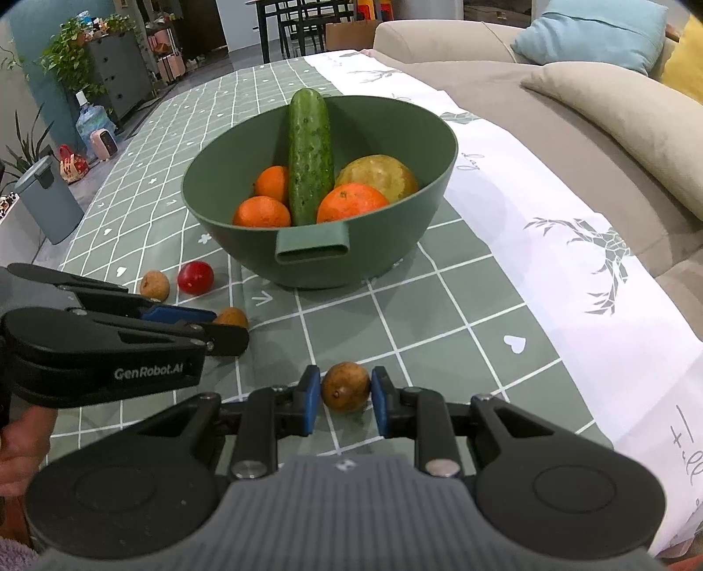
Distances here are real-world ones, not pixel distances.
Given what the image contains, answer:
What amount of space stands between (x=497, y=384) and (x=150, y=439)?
175mm

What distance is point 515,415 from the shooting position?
7.5 cm

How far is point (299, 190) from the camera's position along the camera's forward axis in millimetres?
235

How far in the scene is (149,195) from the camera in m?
0.365

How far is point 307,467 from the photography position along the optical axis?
0.057 meters

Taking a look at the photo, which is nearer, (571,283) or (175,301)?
(571,283)

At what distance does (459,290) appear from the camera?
216 millimetres

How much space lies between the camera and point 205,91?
2.259 ft

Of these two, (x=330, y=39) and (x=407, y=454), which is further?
(x=330, y=39)

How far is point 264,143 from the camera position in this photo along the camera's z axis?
0.905ft

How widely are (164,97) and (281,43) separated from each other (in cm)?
138.9

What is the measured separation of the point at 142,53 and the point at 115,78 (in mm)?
954

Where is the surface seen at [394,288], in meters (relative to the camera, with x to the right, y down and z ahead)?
(0.032, -0.005, 0.224)

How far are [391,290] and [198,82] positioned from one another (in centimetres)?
372.2

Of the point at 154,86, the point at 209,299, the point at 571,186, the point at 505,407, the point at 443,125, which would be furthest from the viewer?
the point at 154,86

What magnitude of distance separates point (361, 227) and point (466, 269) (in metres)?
0.108

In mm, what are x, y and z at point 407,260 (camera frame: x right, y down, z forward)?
(44, -26, 238)

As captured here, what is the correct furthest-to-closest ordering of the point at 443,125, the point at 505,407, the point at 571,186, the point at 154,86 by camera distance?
1. the point at 154,86
2. the point at 571,186
3. the point at 443,125
4. the point at 505,407

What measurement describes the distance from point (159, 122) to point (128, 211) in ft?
1.347

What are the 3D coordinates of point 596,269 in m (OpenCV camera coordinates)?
(0.204, -0.022, 0.212)

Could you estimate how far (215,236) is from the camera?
178mm

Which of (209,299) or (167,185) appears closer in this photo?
(209,299)

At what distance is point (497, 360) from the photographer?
182 millimetres
